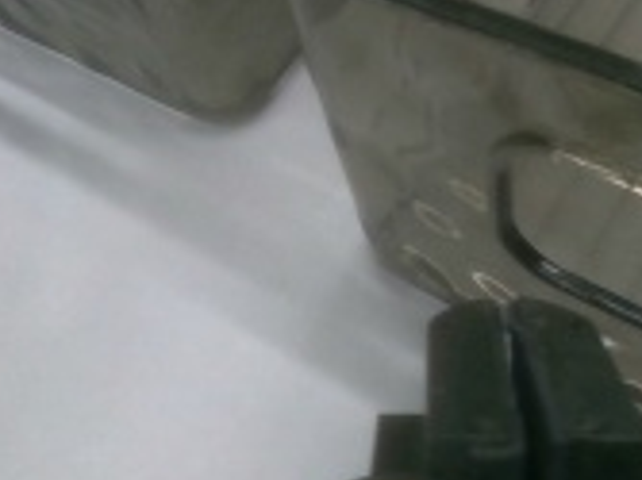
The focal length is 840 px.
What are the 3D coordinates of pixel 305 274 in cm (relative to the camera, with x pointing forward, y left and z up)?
(16.2, 0.2, -0.7)

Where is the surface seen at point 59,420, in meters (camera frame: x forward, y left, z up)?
(0.157, 0.047, -0.033)

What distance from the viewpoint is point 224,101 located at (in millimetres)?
177

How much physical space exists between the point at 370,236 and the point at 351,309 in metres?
0.01

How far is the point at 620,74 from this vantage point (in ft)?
0.25

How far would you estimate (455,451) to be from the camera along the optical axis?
72mm

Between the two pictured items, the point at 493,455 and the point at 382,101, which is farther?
the point at 382,101

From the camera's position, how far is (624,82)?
77mm

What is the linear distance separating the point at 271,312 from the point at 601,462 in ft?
0.32

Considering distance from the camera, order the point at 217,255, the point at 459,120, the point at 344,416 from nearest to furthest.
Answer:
1. the point at 459,120
2. the point at 344,416
3. the point at 217,255

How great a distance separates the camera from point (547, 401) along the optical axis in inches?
2.97

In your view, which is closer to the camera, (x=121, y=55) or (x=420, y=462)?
(x=420, y=462)

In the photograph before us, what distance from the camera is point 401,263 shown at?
0.495 ft

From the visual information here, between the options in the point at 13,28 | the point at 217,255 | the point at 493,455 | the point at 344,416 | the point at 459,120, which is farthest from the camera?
the point at 13,28

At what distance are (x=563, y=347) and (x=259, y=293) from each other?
85mm

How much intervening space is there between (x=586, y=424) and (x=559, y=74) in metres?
0.03

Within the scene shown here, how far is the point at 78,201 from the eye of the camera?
0.18 meters

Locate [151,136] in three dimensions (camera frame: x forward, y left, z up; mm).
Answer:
(186, 35, 22)

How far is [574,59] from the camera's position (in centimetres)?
7.9

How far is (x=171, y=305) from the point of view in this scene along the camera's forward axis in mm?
164

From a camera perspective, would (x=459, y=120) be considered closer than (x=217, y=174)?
Yes

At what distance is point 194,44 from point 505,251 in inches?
2.96

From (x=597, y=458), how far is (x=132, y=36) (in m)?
0.13
